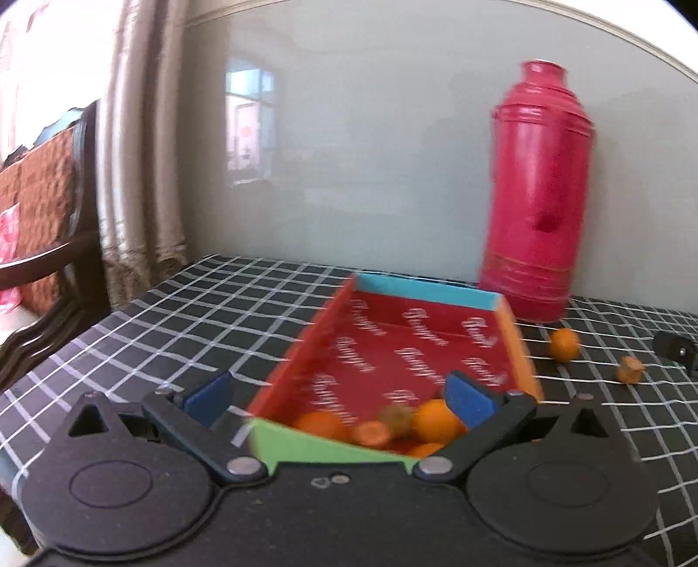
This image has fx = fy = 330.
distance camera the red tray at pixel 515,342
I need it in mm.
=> 241 mm
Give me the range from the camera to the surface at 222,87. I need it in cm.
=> 51.8 cm
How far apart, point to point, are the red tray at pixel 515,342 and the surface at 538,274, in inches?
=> 7.0 in
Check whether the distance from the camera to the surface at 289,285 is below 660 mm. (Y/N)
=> Y
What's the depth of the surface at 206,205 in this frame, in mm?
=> 616 mm
